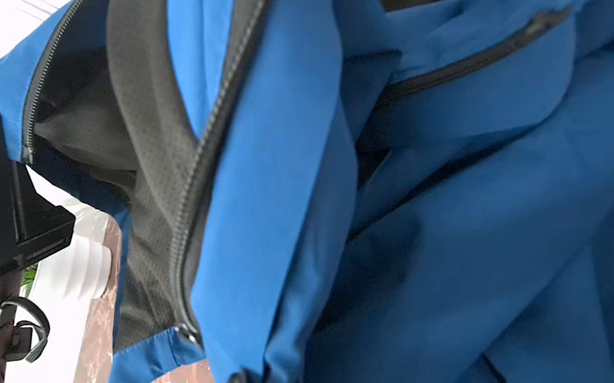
Need to know the nearer one: pixel [84, 270] or pixel [605, 212]. pixel [605, 212]
Need to know the nearer one: pixel [37, 285] or pixel [590, 79]. pixel [590, 79]
Work out how far pixel [509, 143] is from the camera's viewpoint. 12.7cm or so.
need distance pixel [605, 212] to pixel [37, 285] They're about 64.4cm apart.
Measure the straight-line distance from pixel [563, 167] to pixel [84, 270]. Around 63.9cm.
What depth does the camera see pixel [554, 72] at? Roughly 11.7cm from the viewpoint.
distance from camera to pixel [563, 167]? That's 11.8cm.
Estimate the distance that separates pixel [554, 72] and pixel [509, 143]. Just about 2.3cm.
